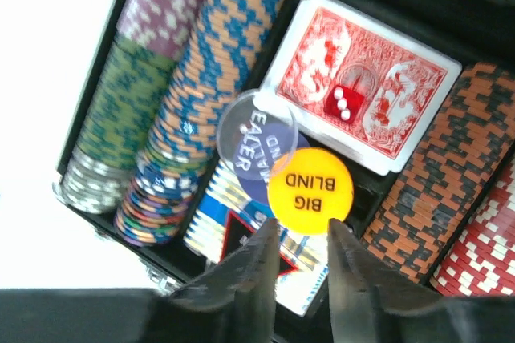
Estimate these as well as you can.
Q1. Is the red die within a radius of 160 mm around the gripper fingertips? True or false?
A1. True

